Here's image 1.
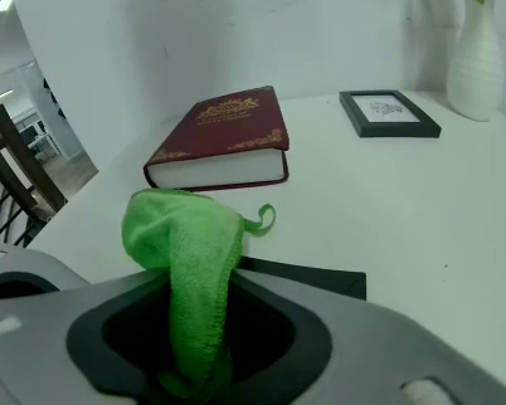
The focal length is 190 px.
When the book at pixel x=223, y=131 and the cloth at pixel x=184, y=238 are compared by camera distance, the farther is the book.
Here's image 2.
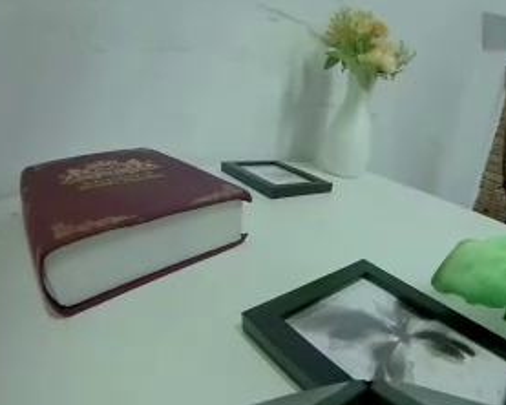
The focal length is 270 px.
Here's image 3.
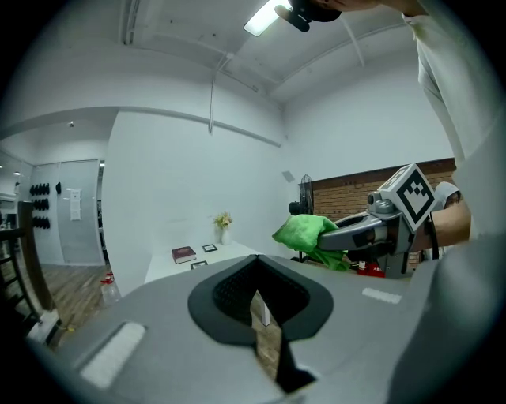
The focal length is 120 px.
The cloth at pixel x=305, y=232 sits 14.9 cm from the camera.
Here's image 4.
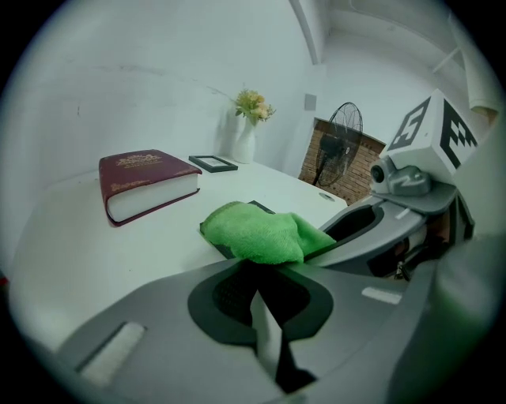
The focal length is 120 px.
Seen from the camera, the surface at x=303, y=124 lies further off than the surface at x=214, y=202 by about 120.0 cm.
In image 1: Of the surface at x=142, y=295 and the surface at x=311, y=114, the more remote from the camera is the surface at x=311, y=114.
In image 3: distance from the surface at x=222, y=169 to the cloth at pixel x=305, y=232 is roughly 126.7 cm
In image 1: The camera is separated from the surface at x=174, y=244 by 9.5 cm.
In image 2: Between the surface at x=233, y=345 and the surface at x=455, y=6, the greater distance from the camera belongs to the surface at x=455, y=6.
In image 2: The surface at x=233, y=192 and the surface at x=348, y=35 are 36.3 cm apart.
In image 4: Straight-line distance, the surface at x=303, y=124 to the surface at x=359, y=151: 88.6 cm.
